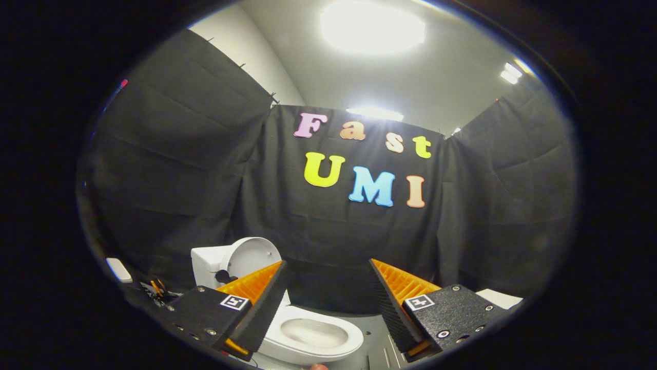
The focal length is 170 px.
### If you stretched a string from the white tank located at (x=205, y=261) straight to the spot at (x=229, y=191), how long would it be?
38.8 inches

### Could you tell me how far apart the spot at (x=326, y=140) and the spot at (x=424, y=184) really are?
35.7 inches

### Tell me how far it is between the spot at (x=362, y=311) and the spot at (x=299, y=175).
53.4 inches

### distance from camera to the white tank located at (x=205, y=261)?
13.2 inches

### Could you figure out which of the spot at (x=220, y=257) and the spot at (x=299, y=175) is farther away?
the spot at (x=299, y=175)

